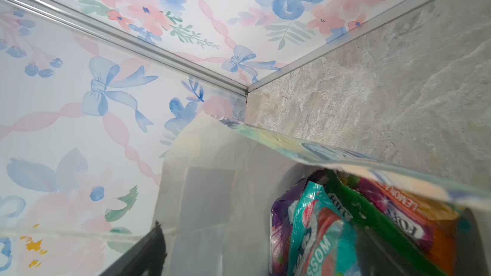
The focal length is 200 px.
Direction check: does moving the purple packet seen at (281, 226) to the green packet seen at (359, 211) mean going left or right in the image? right
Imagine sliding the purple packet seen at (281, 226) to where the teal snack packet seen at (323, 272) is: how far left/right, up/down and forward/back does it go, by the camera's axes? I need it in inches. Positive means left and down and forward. [-1, 0, -2]
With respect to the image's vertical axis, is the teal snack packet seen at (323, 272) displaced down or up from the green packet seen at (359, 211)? down
